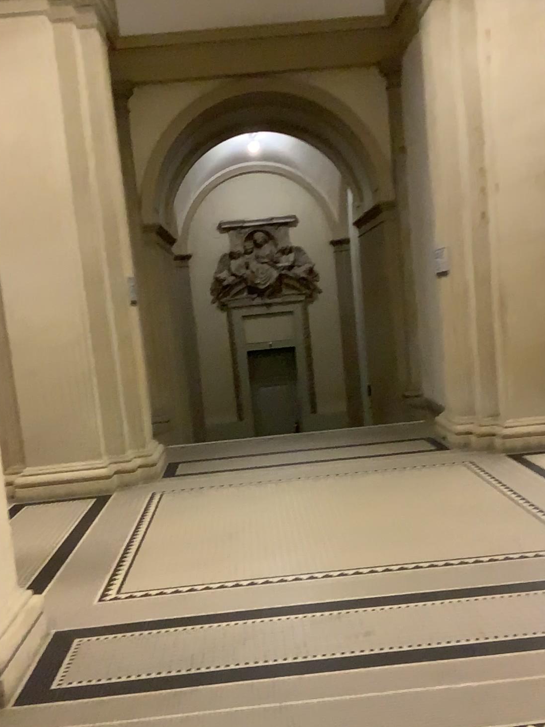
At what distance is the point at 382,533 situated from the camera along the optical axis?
15.6ft

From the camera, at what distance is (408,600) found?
3707mm

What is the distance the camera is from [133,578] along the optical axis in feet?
14.3

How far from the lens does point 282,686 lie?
2.97m

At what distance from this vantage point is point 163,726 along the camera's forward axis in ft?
9.06

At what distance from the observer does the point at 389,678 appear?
2947 mm

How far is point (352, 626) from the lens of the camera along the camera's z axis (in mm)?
3469

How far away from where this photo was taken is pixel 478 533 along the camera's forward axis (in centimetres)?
453

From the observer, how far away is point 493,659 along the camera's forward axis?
301 centimetres
